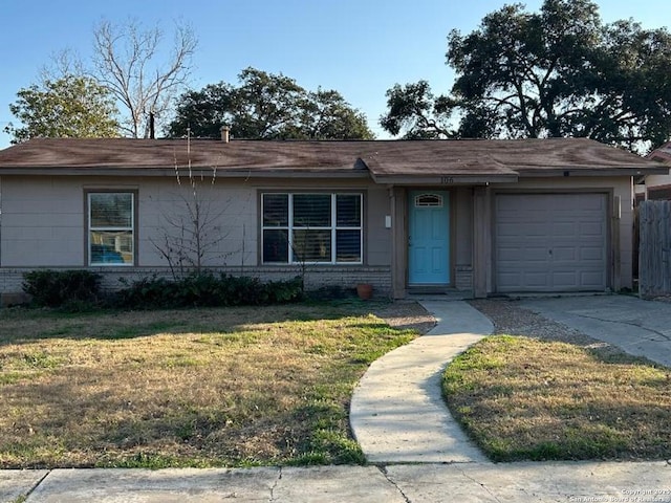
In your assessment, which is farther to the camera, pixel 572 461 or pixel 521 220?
pixel 521 220

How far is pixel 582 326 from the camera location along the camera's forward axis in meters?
10.0

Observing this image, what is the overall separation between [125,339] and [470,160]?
26.9ft

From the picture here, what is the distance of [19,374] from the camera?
7.10 meters

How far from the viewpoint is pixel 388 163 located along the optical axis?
13.8m

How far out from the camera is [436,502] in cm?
392

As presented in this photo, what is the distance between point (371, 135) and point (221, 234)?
99.7ft

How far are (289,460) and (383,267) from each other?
9659 millimetres

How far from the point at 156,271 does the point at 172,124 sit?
25.5 metres

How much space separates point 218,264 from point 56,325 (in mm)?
4035

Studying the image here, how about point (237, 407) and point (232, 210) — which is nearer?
point (237, 407)

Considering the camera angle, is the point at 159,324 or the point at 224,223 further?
the point at 224,223

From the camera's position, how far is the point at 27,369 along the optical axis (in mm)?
7402

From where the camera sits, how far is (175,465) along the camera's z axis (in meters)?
4.54

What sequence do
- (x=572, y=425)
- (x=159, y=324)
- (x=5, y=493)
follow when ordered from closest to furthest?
(x=5, y=493) < (x=572, y=425) < (x=159, y=324)

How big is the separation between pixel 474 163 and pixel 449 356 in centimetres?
651

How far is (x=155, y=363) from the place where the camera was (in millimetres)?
7645

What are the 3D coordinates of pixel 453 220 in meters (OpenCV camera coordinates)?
(2.65, -0.70, 14.29)

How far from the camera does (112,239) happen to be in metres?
13.9

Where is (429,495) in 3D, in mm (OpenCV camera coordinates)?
(594, 1542, 4020)

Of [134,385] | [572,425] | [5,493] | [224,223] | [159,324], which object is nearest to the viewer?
[5,493]

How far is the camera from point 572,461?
179 inches

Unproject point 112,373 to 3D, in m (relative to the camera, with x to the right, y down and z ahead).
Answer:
(-2.50, 1.37, 7.13)
